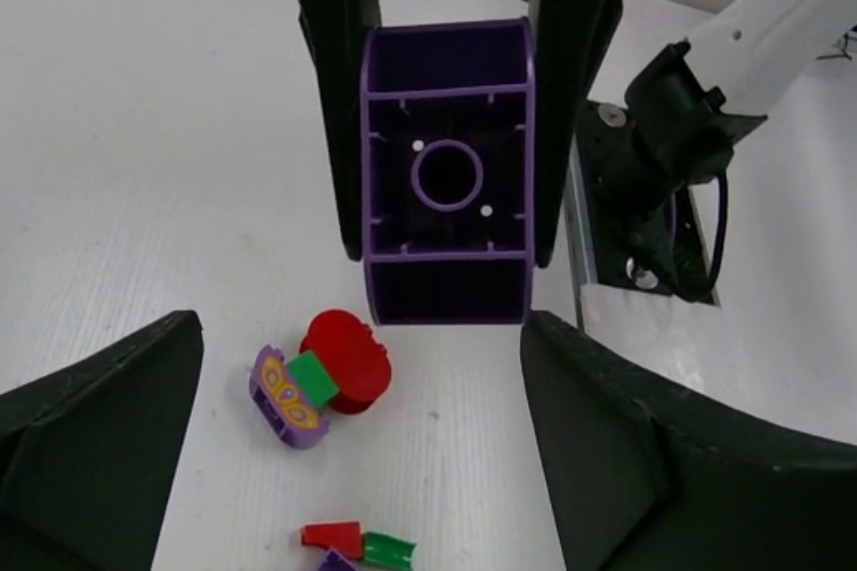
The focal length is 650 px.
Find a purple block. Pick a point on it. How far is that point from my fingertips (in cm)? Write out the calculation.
Where the fingertips would meet: at (355, 324), depth ≈ 14.9 cm
Purple block: at (294, 418), depth ≈ 37.1 cm
Ahead = object depth - fingertip depth = 37.1 - 14.9 = 22.2 cm
Right of the fingertips ≈ -4.4 cm
Down from the fingertips ≈ 7.8 cm
Total distance = sqrt(ahead^2 + right^2 + down^2) = sqrt(22.2^2 + (-4.4)^2 + 7.8^2) = 23.9 cm
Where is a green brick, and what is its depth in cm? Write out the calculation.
Position in the image: (307, 372)
Edges: (298, 357), (327, 401)
Apparent size = sqrt((327 - 298)^2 + (401 - 357)^2) = 53 px
Real size ≈ 3.2 cm
Depth = focal length * real size / apparent size = 650 * 3.2 / 53 = 39.2 cm
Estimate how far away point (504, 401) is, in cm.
44.9
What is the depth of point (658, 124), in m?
0.469
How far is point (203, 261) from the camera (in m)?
0.437
